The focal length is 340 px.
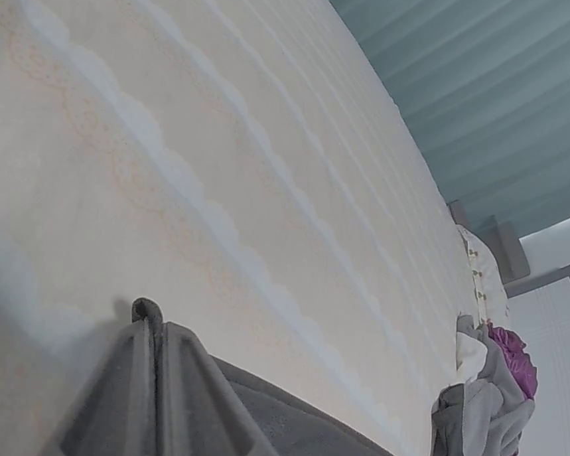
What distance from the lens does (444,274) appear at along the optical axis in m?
0.733

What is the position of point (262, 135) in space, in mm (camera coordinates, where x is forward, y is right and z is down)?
(218, -13, -58)

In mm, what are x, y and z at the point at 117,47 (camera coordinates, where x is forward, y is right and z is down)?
(125, -70, -79)

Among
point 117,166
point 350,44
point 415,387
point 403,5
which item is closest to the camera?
point 117,166

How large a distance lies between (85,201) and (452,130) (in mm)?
1715

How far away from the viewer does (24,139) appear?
80 millimetres

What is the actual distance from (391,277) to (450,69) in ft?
4.393

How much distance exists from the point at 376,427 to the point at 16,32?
0.311 m

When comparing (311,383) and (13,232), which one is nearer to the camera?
(13,232)

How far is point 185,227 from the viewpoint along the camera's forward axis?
0.134m

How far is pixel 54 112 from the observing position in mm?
91

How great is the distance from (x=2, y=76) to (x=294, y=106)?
0.240 metres

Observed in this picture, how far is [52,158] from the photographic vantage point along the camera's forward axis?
0.290 ft

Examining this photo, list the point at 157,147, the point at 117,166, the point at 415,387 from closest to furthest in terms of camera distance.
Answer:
the point at 117,166, the point at 157,147, the point at 415,387

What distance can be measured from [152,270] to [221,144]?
3.34 inches

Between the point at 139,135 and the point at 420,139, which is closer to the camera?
the point at 139,135

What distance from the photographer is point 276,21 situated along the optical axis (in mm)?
355

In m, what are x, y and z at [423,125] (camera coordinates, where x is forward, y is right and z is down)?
(1.544, 0.636, -0.424)

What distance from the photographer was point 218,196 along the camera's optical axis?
15.8 cm

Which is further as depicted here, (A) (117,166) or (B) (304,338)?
(B) (304,338)

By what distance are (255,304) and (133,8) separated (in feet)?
0.529

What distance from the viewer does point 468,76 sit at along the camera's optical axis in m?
1.366

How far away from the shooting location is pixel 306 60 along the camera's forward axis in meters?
0.389
